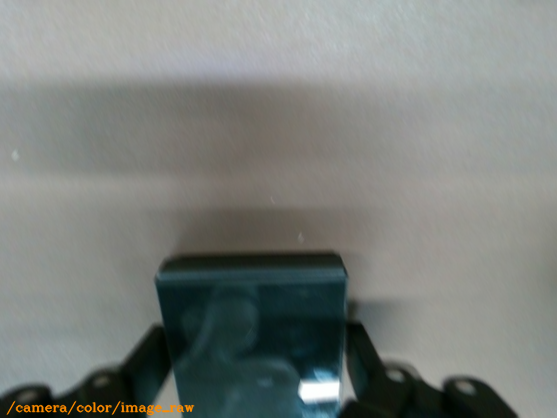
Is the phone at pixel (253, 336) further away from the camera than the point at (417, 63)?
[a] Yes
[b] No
a

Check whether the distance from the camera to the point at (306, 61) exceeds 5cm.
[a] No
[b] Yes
b

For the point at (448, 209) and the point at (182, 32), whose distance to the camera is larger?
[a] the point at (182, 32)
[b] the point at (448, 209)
b

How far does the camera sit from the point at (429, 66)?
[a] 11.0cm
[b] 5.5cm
a

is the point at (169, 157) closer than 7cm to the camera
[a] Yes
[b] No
b

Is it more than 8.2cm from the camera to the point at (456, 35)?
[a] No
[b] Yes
b

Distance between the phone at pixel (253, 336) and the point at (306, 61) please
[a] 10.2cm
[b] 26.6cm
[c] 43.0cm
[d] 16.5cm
a

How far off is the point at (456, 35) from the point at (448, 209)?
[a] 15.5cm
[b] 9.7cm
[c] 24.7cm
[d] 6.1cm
d

